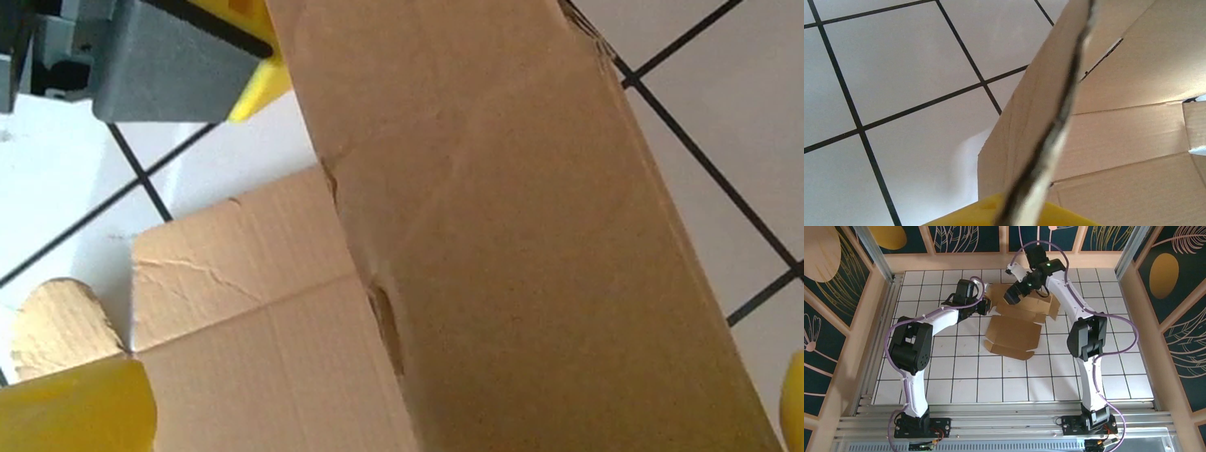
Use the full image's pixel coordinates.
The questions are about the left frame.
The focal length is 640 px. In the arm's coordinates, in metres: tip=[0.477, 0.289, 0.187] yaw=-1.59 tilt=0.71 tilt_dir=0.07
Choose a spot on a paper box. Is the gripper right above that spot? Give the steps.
Paper box: pixel (255, 405)
Where the gripper would land: (462, 388)
Gap right in the image ≈ -0.101 m
Gap up in the image ≈ -0.025 m
Image right, in the arm's axes = (cos(yaw), sin(yaw)) = (cos(-1.59), sin(-1.59)) = (-0.019, -1.000)
Image up, in the arm's axes = (-sin(yaw), cos(yaw)) = (1.000, -0.019)
Move = gap right × image right + gap up × image up = -0.101 × (-0.019, -1.000) + (-0.025) × (1.000, -0.019) = (-0.023, 0.101) m
Goal = tip + move = (0.477, 0.289) + (-0.023, 0.101) = (0.454, 0.390) m
Distance to move = √((-0.023)² + 0.101²) = 0.104 m
Lined up (within 0.02 m)? 0.104 ≥ 0.02, so no
